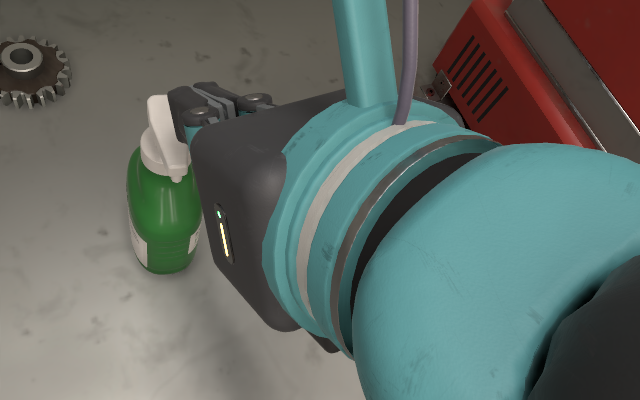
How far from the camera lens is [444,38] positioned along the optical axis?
64.6 centimetres

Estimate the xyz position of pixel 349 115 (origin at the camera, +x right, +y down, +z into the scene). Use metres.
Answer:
(0.007, -0.020, 0.126)

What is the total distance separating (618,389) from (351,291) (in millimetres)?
57

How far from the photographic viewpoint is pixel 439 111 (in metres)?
0.138

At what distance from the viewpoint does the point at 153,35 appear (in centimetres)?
52.5

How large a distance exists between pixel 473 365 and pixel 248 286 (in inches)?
2.98

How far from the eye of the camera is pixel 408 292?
92 mm

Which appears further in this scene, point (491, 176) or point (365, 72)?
point (365, 72)

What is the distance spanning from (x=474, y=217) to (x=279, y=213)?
0.046m

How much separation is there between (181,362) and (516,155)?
341 mm

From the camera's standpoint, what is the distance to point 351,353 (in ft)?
0.410

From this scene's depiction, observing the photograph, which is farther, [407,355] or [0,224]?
[0,224]

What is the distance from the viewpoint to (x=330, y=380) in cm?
41.2

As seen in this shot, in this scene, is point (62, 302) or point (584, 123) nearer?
point (62, 302)

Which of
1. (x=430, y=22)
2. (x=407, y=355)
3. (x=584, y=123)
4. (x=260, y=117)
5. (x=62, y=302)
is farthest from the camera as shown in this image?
(x=430, y=22)

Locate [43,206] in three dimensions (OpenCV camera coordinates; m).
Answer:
(-0.218, 0.005, 0.414)

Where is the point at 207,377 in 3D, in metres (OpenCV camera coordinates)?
(-0.083, 0.131, 0.388)

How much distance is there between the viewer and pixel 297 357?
1.356 ft

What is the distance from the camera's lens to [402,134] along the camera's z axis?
0.118m

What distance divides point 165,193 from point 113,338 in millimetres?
125

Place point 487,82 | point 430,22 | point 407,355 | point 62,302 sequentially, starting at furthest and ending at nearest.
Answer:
point 430,22 > point 487,82 > point 62,302 > point 407,355

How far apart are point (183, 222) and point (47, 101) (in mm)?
208

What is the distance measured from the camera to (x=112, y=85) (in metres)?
0.484
